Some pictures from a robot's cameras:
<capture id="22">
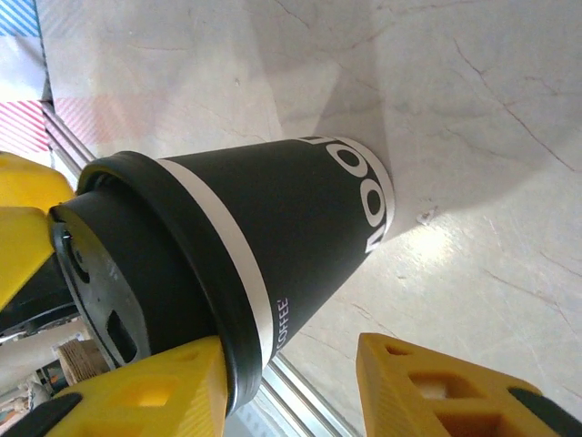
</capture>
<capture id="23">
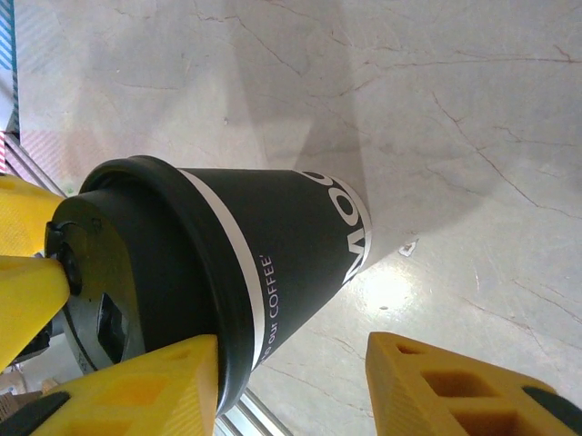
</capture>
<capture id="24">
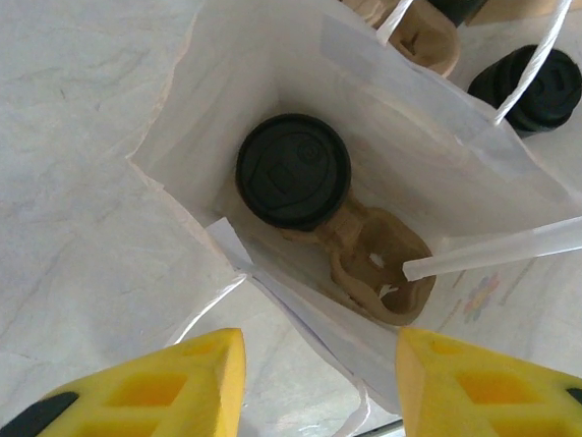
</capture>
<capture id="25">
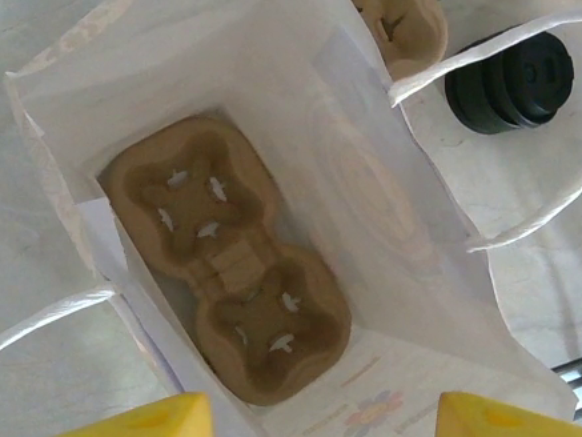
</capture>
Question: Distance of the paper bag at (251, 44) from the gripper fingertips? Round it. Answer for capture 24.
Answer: Measured at the fingertips, my distance to the paper bag at (251, 44) is 19 centimetres.

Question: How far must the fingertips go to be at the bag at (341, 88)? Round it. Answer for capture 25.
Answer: The bag at (341, 88) is located 16 centimetres from the end effector's fingertips.

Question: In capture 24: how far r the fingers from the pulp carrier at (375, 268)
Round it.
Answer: The pulp carrier at (375, 268) is located 34 centimetres from the end effector's fingertips.

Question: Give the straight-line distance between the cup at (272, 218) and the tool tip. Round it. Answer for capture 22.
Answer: The separation between the fingertips and the cup at (272, 218) measures 4 centimetres.

